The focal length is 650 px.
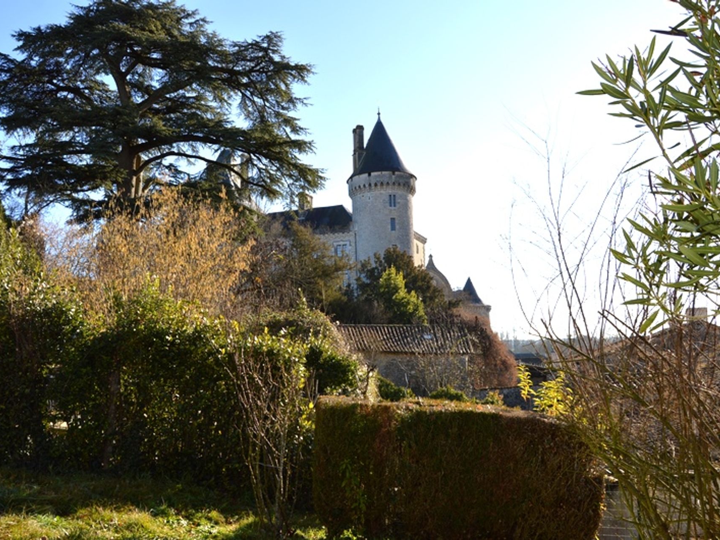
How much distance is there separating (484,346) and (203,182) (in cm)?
1851

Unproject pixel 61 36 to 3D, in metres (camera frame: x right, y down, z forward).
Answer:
(-7.56, -5.92, 16.25)

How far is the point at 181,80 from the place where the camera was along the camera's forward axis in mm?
16946

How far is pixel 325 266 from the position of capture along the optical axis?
95.2ft

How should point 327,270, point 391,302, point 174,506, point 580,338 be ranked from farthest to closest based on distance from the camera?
point 391,302, point 327,270, point 174,506, point 580,338

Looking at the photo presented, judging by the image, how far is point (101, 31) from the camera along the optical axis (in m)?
15.9

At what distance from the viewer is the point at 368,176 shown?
173 ft

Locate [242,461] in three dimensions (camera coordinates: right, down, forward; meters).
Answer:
(-1.35, 2.20, 7.40)

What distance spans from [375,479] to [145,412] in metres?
3.24

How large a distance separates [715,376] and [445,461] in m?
2.59

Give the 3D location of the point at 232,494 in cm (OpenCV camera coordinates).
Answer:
(-147, 258, 742)

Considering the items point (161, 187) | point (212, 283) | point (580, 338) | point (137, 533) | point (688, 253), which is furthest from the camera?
point (161, 187)

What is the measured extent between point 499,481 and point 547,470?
1.40ft

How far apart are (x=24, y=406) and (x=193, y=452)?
2.06m

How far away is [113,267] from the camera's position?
12847mm

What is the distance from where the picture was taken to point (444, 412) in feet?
19.2

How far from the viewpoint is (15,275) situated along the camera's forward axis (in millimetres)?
9198

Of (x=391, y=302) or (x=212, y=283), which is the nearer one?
(x=212, y=283)

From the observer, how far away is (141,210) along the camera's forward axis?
48.5 feet

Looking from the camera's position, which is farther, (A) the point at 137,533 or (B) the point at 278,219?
(B) the point at 278,219

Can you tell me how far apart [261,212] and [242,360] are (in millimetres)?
12633

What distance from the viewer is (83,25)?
16.3m

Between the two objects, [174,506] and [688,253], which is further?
[174,506]
